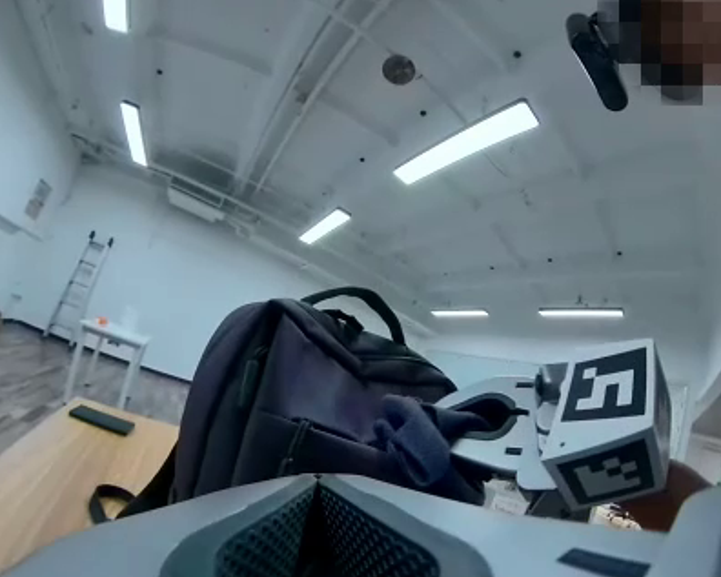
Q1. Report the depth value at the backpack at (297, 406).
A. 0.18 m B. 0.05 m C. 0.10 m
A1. A

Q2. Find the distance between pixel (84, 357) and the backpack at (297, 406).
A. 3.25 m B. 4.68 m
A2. B

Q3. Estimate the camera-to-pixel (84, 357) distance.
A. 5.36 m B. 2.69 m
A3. B

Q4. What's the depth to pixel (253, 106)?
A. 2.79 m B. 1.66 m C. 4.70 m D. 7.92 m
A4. A

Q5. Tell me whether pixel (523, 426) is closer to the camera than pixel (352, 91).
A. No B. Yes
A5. B

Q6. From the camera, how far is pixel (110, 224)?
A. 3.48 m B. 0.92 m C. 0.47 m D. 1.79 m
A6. A

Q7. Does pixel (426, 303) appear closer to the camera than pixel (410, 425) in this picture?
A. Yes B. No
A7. B

